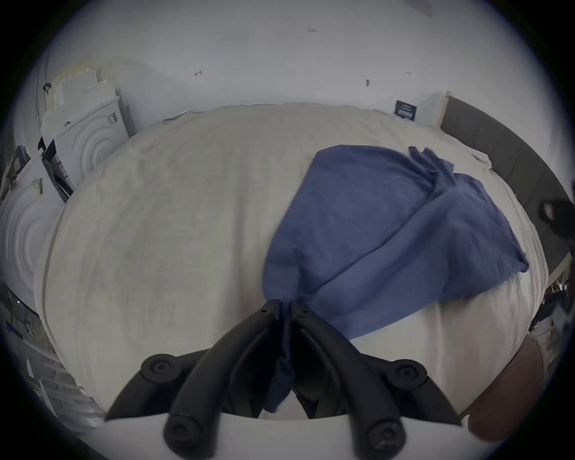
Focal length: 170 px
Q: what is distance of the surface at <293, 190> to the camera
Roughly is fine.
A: About 21 centimetres
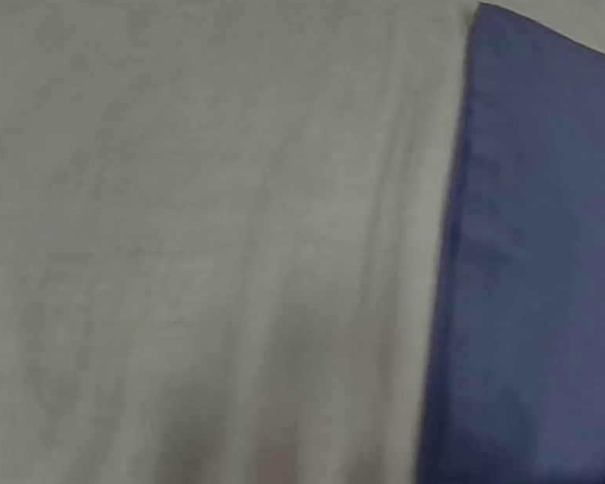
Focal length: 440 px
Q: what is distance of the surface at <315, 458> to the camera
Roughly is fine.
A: About 14 centimetres
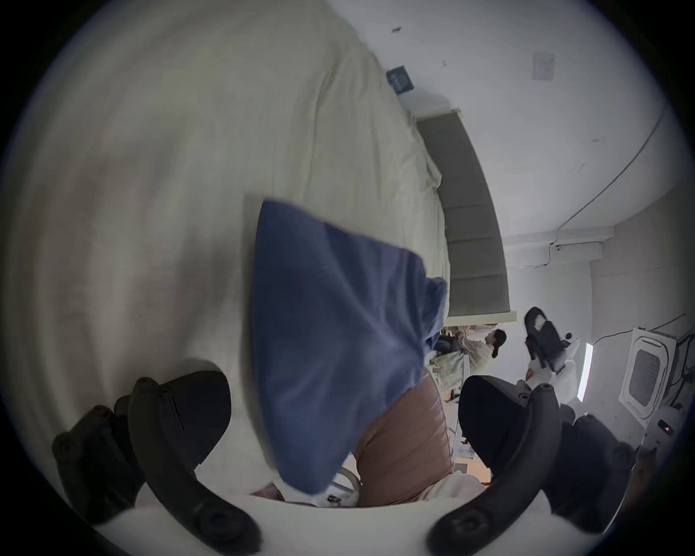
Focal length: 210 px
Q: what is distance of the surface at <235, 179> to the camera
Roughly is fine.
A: About 9 centimetres
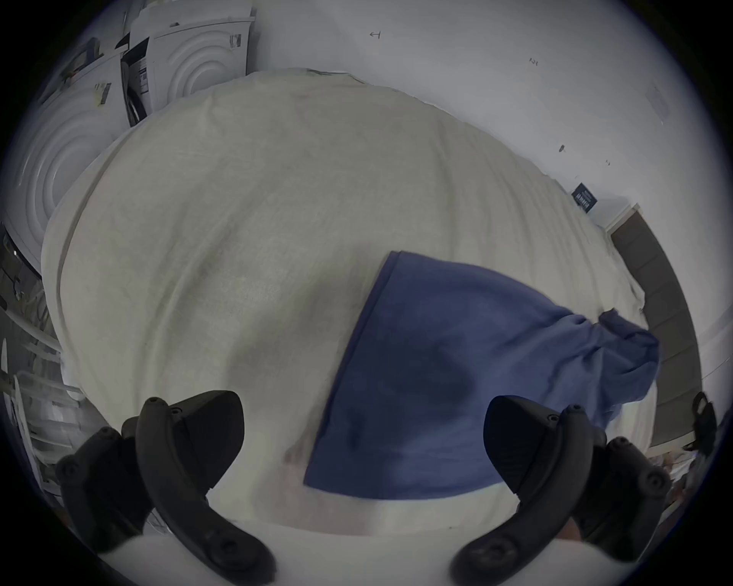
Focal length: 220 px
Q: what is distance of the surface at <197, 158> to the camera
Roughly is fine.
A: About 19 centimetres
